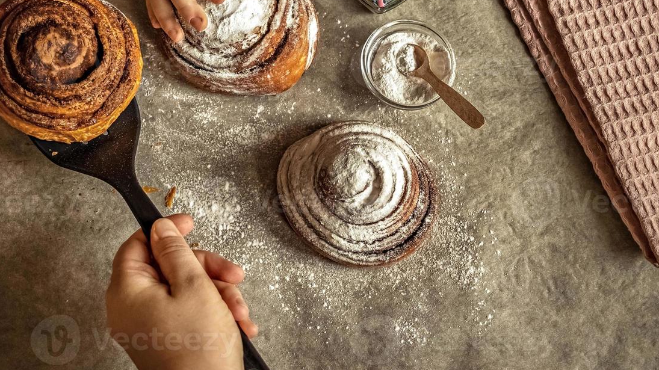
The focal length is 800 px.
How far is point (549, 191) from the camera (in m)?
0.58
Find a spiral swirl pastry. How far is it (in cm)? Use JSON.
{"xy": [57, 64], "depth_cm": 46.7}
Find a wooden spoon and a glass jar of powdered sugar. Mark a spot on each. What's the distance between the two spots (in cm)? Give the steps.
Wooden spoon: pixel (445, 89), depth ≈ 54.4 cm
Glass jar of powdered sugar: pixel (402, 61), depth ≈ 56.5 cm
Offset in the image plane ≈ 3.2 cm
Depth offset = 56.5 − 54.4 = 2.1 cm
Distance = √(offset in the image plane² + depth offset²) = √(3.2² + 2.1²) = 3.8 cm
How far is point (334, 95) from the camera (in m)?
0.58
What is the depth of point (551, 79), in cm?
58.2
